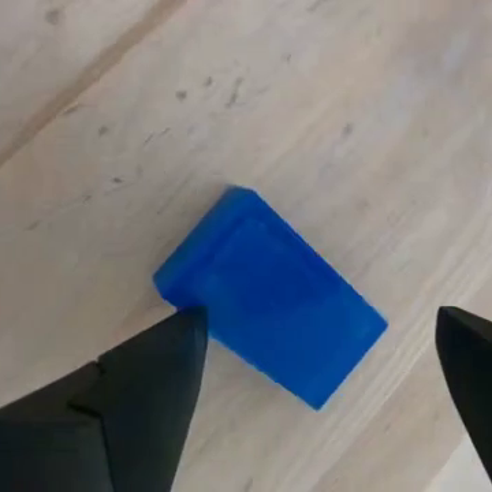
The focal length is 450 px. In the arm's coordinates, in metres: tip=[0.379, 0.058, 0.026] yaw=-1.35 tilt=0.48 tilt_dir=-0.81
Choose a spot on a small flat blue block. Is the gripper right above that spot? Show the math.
Small flat blue block: at (274, 297)
Where the gripper would land: (293, 311)
Offset right in the image ~ -0.006 m
Offset up in the image ~ 0.005 m
Image right, in the arm's axes = (cos(yaw), sin(yaw)) = (cos(-1.35), sin(-1.35)) = (0.219, -0.976)
Image up, in the arm's axes = (-sin(yaw), cos(yaw)) = (0.976, 0.219)
Move = offset right * image right + offset up * image up = -0.006 * (0.219, -0.976) + 0.005 * (0.976, 0.219) = (0.004, 0.007) m
New position = tip + move = (0.379, 0.058) + (0.004, 0.007) = (0.383, 0.065) m
Distance to move = sqrt(0.004**2 + 0.007**2) = 0.008 m
Lined up (within 0.02 m)? 0.008 < 0.02, so yes
